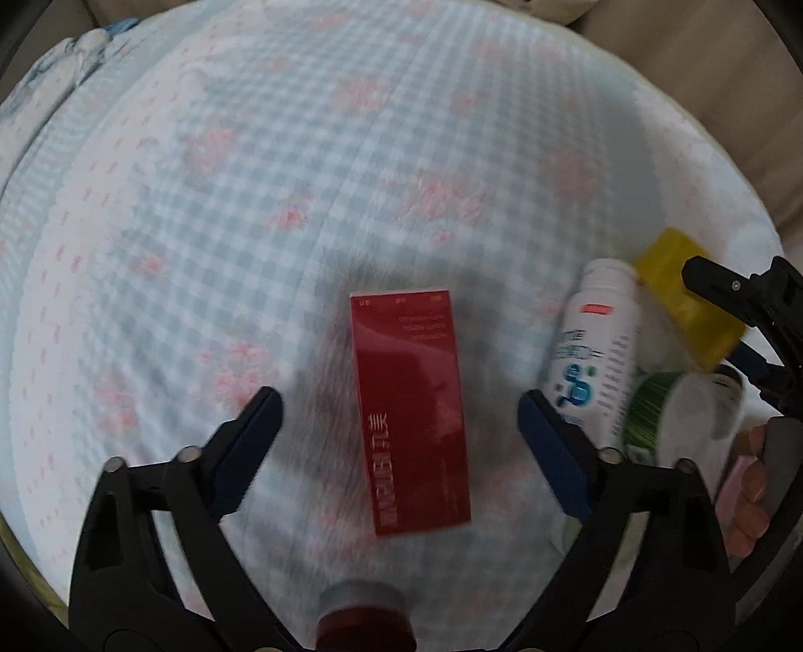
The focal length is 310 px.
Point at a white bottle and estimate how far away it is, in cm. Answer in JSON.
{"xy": [597, 361], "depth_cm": 13.6}
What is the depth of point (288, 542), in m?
0.125
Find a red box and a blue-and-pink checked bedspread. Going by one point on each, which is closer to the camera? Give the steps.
Red box: pixel (412, 417), depth ≈ 11.5 cm
Blue-and-pink checked bedspread: pixel (251, 201), depth ≈ 16.3 cm
Comparison: 11.5 < 16.3
Closer: red box
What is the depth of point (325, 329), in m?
0.153
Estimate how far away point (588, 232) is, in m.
0.175
